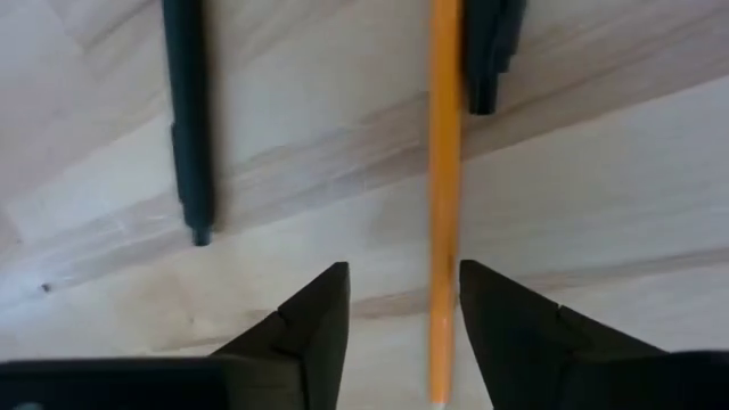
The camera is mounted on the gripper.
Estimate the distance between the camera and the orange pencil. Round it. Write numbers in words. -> nine centimetres
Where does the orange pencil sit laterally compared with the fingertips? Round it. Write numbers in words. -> one centimetre right
